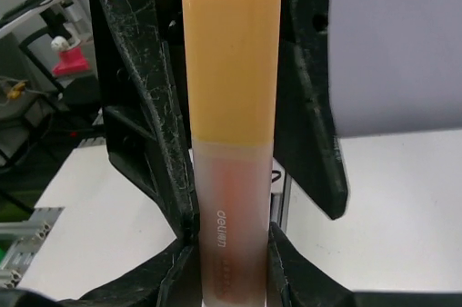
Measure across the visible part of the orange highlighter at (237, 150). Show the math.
Physical size: about 2.2 cm
Edge pixels: (193, 150), (272, 150)
Size in pixels = 272 - 193 = 79 px
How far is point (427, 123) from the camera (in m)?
0.73
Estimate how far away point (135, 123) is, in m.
0.14
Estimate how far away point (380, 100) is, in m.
0.71
